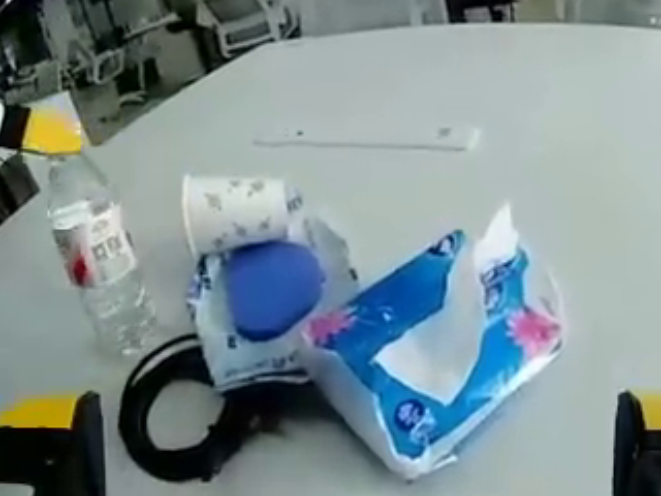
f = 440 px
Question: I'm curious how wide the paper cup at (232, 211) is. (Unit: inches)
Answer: 2.2 in

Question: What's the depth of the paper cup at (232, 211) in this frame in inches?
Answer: 13.7 in

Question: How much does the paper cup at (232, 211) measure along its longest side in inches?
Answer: 3.4 in

